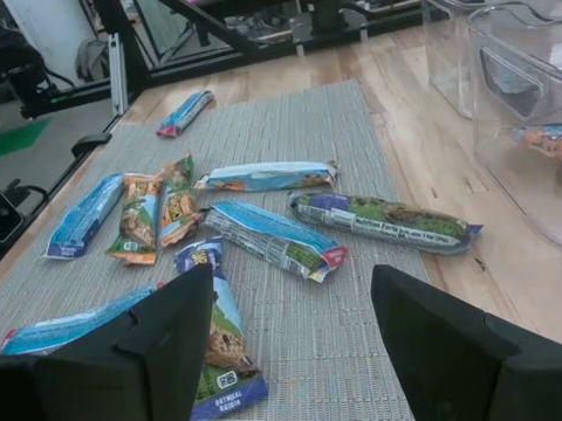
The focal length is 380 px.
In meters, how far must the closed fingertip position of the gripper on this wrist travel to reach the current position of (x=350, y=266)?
0.165

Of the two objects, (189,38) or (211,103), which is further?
(189,38)

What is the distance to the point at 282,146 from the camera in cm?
42.3

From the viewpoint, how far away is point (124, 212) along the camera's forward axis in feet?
1.144

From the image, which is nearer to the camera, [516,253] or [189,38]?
[516,253]

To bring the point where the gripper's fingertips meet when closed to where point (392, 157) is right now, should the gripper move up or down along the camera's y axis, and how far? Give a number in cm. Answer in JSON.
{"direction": "up", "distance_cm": 6.9}

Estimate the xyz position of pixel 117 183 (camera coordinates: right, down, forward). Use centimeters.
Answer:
(-17.5, -3.0, 39.7)

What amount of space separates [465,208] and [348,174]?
104mm

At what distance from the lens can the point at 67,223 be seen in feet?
1.143

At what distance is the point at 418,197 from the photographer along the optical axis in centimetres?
31.1

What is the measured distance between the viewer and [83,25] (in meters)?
3.422

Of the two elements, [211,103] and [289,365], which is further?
[211,103]

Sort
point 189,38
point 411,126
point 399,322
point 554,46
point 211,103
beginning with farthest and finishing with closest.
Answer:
point 189,38 > point 211,103 > point 411,126 > point 554,46 > point 399,322

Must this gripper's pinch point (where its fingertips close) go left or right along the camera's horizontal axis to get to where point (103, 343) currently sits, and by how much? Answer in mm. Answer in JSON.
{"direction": "left", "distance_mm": 32}

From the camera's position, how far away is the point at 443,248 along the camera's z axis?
0.253 m

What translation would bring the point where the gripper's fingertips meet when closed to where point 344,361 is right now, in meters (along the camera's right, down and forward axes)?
(0.032, 0.065, 0.103)

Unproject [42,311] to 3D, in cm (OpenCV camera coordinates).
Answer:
(-18.9, 8.0, 28.8)

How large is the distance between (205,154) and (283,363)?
29.0 centimetres

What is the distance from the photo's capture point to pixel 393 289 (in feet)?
0.305

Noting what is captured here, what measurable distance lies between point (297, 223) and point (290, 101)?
282mm

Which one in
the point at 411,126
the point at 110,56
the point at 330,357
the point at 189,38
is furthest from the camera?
the point at 189,38

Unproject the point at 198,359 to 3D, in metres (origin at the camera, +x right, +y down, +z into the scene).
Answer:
(-0.019, 0.035, 0.088)

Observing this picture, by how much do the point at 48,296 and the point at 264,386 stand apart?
20.9 centimetres

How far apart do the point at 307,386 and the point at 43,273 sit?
261mm

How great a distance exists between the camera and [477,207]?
28.9cm

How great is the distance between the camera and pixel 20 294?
0.310 m

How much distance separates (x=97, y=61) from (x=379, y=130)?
12.384 ft
